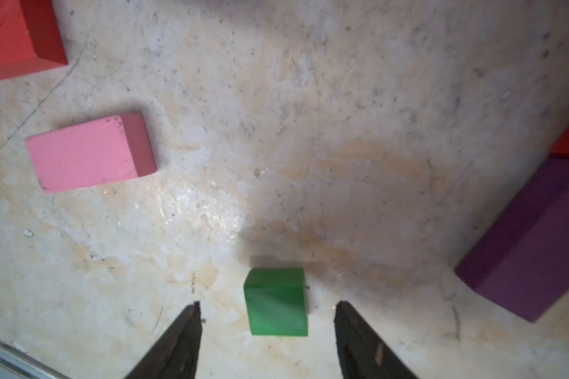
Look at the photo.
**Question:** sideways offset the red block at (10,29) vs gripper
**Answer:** left by 0.119 m

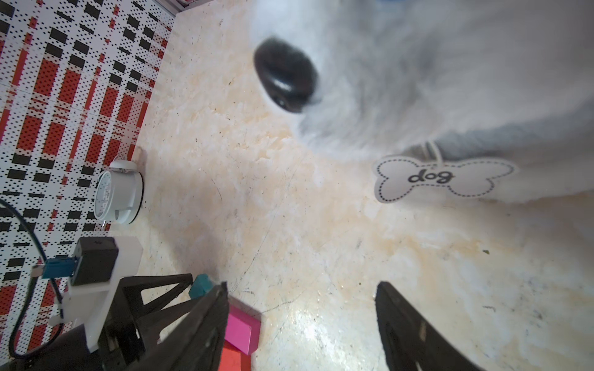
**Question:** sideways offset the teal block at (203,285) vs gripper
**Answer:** left by 0.137 m

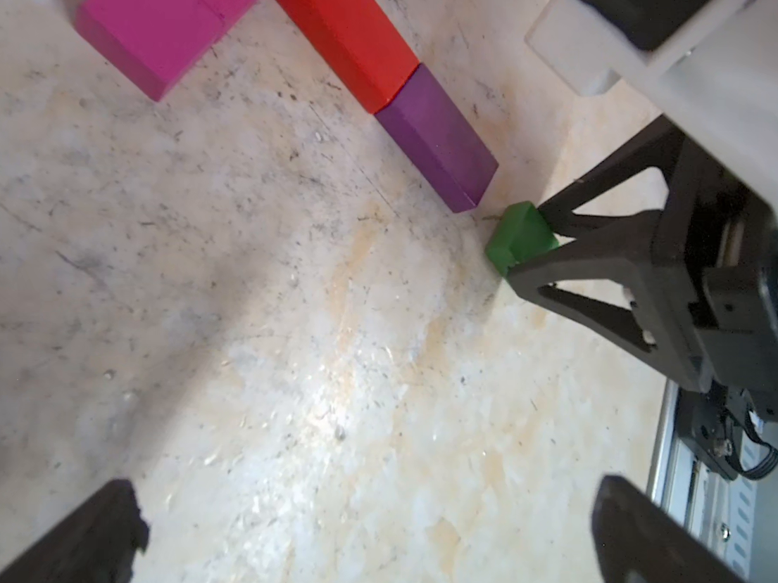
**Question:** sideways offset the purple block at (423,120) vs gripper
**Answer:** right by 0.027 m

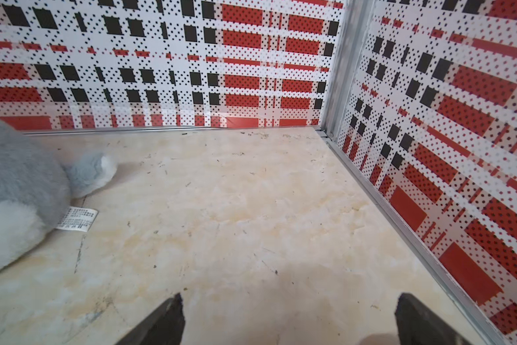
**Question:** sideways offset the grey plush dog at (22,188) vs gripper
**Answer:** left by 0.238 m

